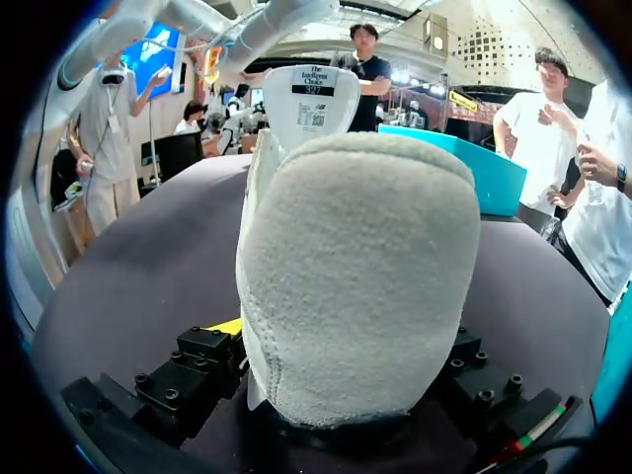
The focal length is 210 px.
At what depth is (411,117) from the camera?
12.573 feet

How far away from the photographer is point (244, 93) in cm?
227.0

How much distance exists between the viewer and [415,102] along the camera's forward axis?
12.143 feet

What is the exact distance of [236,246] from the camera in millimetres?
210

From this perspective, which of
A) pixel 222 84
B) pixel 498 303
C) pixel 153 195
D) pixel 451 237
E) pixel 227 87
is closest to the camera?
pixel 451 237

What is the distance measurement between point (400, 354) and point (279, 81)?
18.5 cm

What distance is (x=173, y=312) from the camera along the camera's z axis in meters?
0.13

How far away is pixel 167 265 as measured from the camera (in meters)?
0.17

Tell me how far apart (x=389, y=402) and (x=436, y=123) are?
20.325ft

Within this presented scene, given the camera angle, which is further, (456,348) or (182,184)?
(182,184)

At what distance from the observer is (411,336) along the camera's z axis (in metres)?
0.05

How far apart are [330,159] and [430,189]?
2.5 cm

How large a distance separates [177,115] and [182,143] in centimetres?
275.6

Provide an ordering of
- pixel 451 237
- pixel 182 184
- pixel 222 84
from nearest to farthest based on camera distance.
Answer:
pixel 451 237 < pixel 182 184 < pixel 222 84

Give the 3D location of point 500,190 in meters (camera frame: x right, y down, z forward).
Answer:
(0.383, -0.119, 0.339)

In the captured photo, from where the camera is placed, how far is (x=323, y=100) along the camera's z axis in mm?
138

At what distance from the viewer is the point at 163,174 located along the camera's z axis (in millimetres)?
1173

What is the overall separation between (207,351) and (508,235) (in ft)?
1.50

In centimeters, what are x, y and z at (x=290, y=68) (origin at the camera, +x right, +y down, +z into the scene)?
(-3.1, -13.8, 12.0)

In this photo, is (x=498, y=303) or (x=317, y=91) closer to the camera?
(x=317, y=91)

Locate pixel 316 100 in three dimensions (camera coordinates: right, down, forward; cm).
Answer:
(-1.0, -11.4, 13.8)

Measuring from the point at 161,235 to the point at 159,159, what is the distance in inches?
59.32

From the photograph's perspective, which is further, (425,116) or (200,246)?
(425,116)
